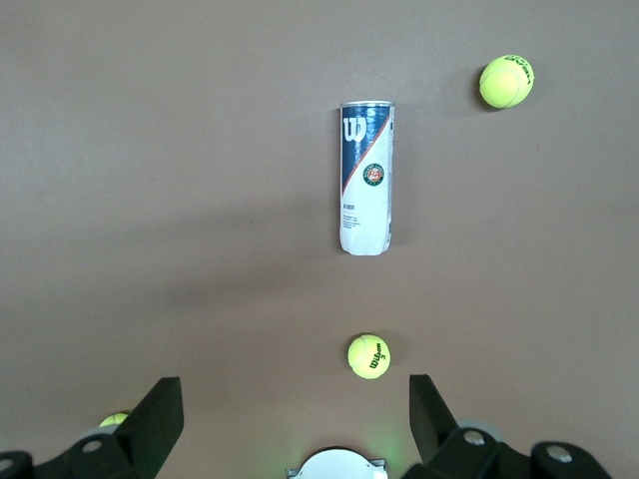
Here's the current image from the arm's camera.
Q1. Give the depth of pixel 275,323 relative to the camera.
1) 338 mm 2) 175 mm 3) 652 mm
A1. 3

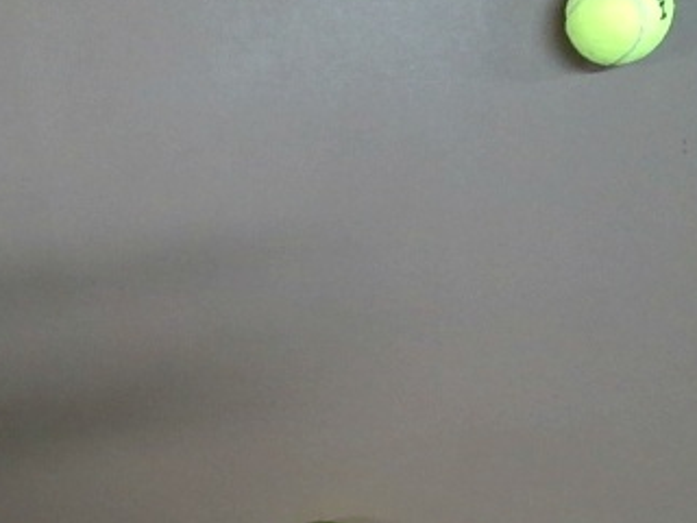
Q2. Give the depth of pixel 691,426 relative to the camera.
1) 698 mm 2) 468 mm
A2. 1

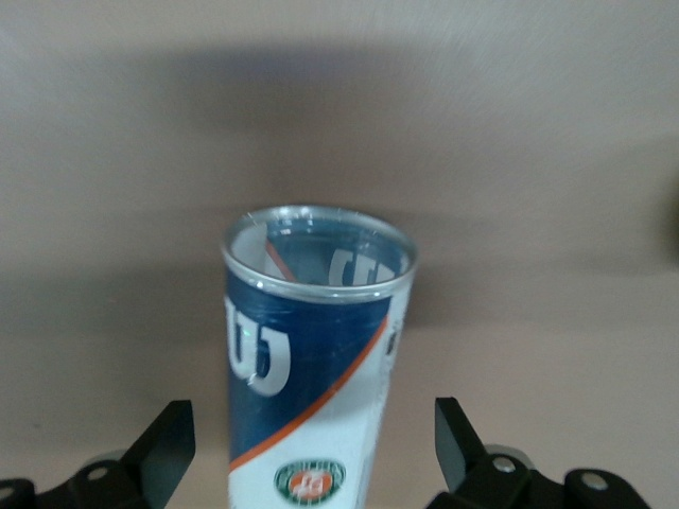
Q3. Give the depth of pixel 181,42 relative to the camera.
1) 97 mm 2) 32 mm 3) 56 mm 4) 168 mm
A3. 4

